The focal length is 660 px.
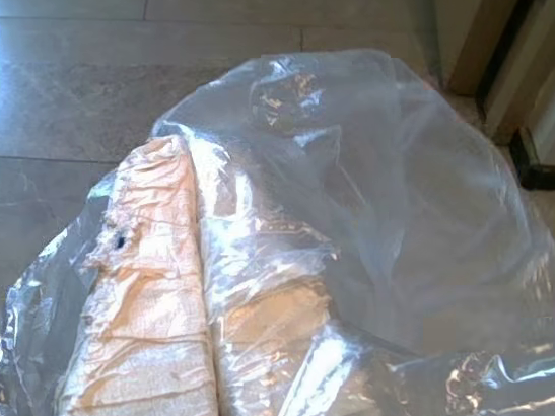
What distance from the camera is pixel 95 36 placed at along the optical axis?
3.961 ft

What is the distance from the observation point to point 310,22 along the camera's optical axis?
51.31 inches

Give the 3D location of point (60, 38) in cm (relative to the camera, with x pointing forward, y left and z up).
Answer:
(119.2, 41.1, 32.5)

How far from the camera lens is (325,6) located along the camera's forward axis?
1.345 meters

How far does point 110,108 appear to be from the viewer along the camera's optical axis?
108.8 cm

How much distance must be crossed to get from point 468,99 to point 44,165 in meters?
0.718

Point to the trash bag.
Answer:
(395, 257)

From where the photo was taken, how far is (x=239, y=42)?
1242 mm

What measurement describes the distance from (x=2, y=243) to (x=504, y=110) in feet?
2.575

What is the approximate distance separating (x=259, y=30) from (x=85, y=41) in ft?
1.090

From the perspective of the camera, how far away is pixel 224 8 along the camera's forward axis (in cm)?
130.7

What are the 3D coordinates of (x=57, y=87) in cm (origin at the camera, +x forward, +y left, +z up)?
(110.3, 38.6, 21.3)

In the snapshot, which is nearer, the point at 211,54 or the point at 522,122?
the point at 522,122

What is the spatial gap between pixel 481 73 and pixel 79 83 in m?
0.672

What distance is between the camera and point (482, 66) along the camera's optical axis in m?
1.147

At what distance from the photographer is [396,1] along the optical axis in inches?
54.23
